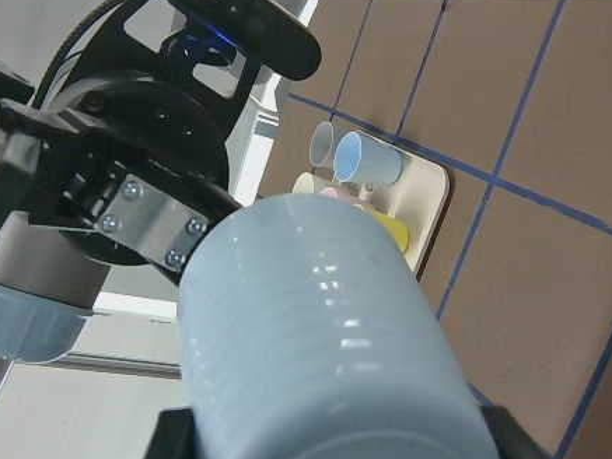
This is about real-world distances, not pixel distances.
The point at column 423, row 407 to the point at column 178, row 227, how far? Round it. Close to 0.12 meters.
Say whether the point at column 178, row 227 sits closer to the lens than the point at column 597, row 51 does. Yes.
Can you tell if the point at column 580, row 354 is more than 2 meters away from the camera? No.
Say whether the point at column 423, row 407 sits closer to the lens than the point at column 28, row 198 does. Yes.
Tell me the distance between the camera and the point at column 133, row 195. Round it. Around 0.21 meters.
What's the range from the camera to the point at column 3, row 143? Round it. The depth is 0.18 meters.
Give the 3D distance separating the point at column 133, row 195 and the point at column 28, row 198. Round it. Roughly 0.03 meters in a straight line.
